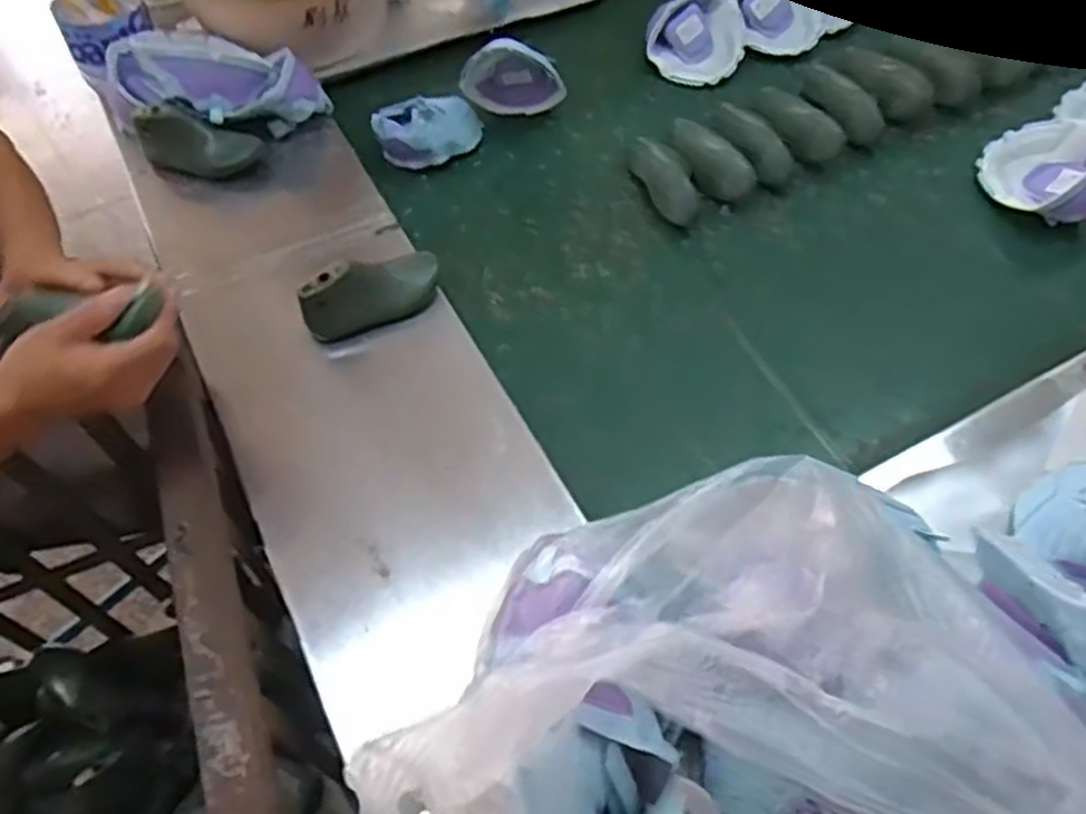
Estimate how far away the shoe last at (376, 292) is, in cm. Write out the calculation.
Endpoints: (301, 314), (437, 269)
Real size ≈ 13.8 cm
Apparent size = √((437 - 301)² + (314 - 269)²) = 143 px
Focal length ≈ 810 px
Depth = focal length × real size / apparent size = 810 × 13.8 / 143 = 78.2 cm
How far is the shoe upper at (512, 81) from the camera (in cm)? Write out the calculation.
Endpoints: (458, 87), (566, 87)
Real size ≈ 13.1 cm
Apparent size = 566 - 458 = 108 px
Depth = focal length × real size / apparent size = 810 × 13.1 / 108 = 98.2 cm
